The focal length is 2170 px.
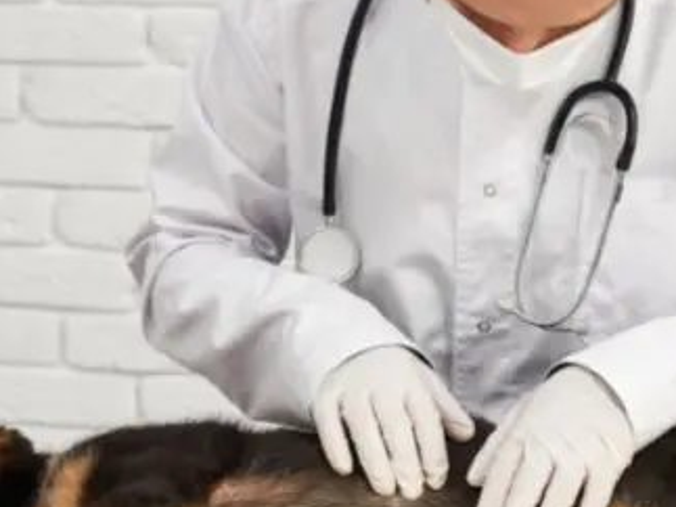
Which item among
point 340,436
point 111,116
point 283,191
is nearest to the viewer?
point 340,436

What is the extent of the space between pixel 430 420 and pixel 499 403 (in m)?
0.26

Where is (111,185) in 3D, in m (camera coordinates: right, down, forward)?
(-0.34, -0.10, 3.26)

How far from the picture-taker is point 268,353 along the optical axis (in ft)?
6.43

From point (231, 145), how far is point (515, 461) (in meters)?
0.52

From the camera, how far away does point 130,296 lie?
327cm

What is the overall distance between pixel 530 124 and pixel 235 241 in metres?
0.33

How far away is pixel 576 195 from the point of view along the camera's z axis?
78.6 inches

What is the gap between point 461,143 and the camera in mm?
1999

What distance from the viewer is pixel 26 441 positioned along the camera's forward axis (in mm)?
2014

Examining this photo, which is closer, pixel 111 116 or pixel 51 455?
pixel 51 455

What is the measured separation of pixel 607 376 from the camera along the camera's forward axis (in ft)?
5.90

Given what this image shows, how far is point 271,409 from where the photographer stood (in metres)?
2.02

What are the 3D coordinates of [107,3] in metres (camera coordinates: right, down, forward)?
(-0.35, -0.38, 3.23)

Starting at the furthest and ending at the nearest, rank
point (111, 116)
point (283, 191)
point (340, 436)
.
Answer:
point (111, 116) → point (283, 191) → point (340, 436)

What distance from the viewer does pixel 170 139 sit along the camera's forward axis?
219 centimetres

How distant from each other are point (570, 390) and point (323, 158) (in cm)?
40

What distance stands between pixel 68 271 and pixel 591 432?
1.64 meters

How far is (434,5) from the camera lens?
1943mm

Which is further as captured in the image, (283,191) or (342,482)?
(283,191)

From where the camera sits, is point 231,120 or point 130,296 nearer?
point 231,120

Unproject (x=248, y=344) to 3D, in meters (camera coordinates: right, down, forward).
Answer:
(-0.08, 0.08, 1.99)

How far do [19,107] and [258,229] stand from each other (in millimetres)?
1167
